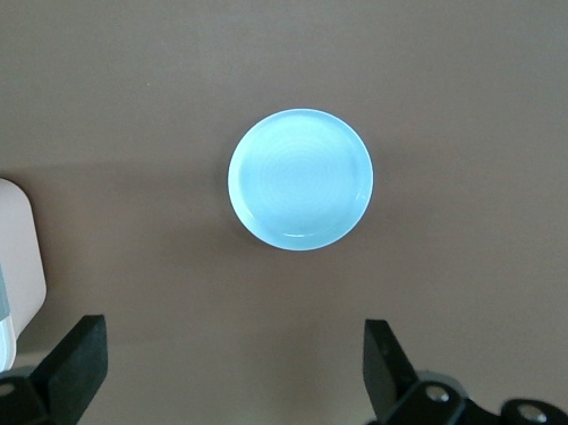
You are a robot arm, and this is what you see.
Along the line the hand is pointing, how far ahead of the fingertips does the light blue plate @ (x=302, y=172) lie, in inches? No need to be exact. 16 in.
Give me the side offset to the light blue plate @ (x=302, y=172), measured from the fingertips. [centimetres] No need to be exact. 6 cm right.
